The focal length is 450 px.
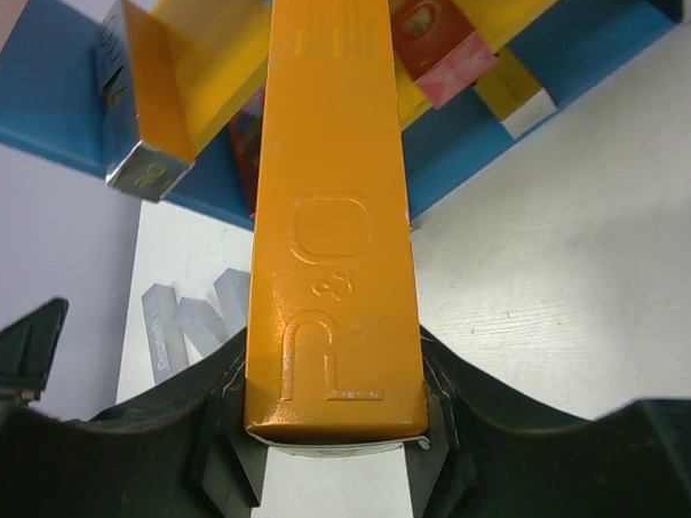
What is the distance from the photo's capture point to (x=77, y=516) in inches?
1.71

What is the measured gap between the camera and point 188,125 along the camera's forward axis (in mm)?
328

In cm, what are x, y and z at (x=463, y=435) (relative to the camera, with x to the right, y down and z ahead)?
(1.8, 2.7, 6.9)

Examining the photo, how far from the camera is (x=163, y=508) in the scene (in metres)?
0.060

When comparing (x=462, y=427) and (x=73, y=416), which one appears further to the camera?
(x=73, y=416)

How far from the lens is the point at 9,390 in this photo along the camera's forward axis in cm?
37.4

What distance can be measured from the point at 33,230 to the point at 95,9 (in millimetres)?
397

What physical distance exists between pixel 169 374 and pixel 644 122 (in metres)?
0.672

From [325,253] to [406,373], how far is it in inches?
1.32

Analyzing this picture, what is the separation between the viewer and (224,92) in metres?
0.309

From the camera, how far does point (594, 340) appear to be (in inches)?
15.12

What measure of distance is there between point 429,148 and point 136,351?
2.121 ft

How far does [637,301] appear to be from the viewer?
1.216ft

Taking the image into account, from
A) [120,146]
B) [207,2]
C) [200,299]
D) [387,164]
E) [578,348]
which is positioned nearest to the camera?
[387,164]

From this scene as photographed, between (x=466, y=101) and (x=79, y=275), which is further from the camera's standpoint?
(x=79, y=275)

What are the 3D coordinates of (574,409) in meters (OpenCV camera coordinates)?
(0.195, 0.128, 0.382)

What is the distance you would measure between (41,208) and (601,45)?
903mm

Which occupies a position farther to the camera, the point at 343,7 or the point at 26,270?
the point at 26,270

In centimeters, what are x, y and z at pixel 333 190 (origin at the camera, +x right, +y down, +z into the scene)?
(-0.3, -1.8, 11.6)

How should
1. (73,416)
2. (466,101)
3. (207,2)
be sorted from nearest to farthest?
(207,2) → (466,101) → (73,416)

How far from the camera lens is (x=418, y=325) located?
4.06 inches

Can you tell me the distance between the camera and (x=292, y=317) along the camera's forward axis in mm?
102

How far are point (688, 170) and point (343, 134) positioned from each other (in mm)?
375
